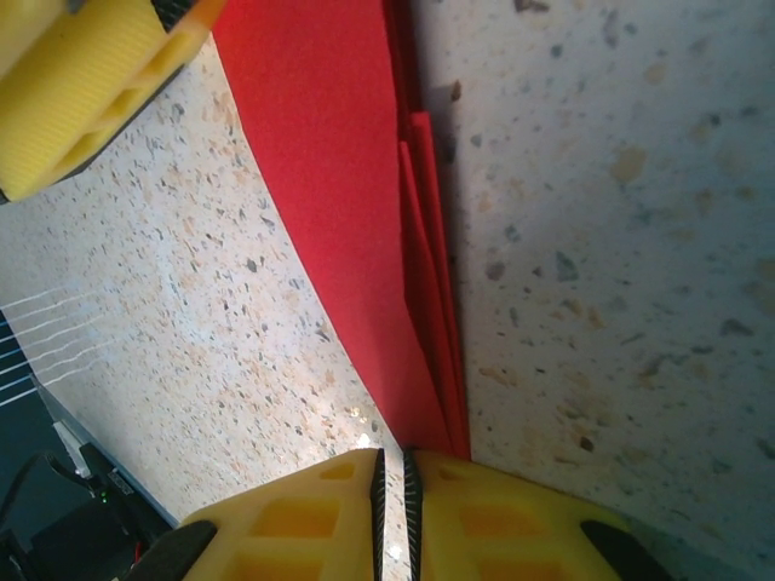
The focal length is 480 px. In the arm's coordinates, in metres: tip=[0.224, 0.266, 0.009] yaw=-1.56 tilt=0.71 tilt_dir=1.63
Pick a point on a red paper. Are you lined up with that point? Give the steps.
Red paper: pixel (308, 65)
Spot straight below the gripper: (408, 459)
Gap right in the picture: about -0.015 m
Gap up in the picture: about 0.072 m
Picture right, in the arm's axes = (cos(yaw), sin(yaw)) = (cos(-1.56), sin(-1.56)) = (0.011, -1.000)
Picture up, in the arm's axes = (-sin(yaw), cos(yaw)) = (1.000, 0.011)
Move = gap right * picture right + gap up * picture up = -0.015 * (0.011, -1.000) + 0.072 * (1.000, 0.011) = (0.072, 0.016) m
Goal = tip + move = (0.224, 0.266) + (0.072, 0.016) = (0.296, 0.282) m
Distance to move = sqrt(0.072^2 + 0.016^2) = 0.074 m
Lined up (within 0.02 m)? 0.074 >= 0.02, so no
